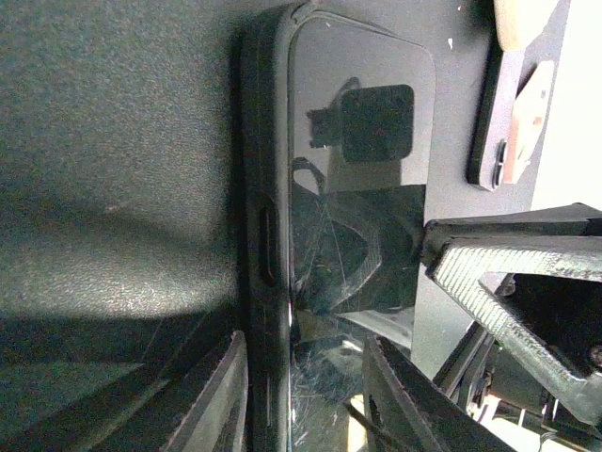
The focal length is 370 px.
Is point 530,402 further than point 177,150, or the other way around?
point 530,402

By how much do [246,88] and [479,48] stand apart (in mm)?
194

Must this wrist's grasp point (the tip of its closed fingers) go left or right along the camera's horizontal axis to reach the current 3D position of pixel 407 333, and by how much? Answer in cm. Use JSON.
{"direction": "right", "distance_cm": 4.2}

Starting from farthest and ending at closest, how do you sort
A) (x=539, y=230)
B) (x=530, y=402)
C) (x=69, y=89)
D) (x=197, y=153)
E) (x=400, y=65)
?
(x=530, y=402)
(x=539, y=230)
(x=400, y=65)
(x=197, y=153)
(x=69, y=89)

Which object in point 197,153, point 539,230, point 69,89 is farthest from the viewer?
point 539,230

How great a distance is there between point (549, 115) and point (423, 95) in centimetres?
63.5

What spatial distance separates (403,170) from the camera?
12.2cm

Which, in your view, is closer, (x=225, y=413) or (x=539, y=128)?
(x=225, y=413)

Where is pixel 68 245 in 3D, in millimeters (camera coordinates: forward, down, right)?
(60, 3, -38)

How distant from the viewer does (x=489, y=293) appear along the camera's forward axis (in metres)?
0.125

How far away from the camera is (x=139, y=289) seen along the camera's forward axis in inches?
2.82

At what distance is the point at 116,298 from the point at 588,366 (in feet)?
0.482

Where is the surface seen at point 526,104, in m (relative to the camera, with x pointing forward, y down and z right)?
(0.350, -0.118, 0.215)

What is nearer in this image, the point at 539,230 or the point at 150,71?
the point at 150,71

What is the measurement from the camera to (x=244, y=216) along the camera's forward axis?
9.0cm

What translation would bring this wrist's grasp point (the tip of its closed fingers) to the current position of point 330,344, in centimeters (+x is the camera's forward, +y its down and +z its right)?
(0.7, -0.1, 0.7)

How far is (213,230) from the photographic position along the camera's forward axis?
0.083 meters

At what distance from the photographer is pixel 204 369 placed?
7.2 cm

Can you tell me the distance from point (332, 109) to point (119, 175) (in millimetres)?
50

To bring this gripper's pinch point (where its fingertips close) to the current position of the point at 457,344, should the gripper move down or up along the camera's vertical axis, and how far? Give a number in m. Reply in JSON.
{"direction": "down", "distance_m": 0.070}

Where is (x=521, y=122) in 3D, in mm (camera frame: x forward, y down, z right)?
(348, -101, 209)

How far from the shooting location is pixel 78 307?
0.063 m

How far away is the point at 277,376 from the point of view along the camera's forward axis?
9.0cm

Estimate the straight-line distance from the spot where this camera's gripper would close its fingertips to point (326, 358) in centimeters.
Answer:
1.0

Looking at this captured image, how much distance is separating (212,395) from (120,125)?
50mm

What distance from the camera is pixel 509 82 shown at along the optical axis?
0.858 feet

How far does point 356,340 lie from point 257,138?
68 millimetres
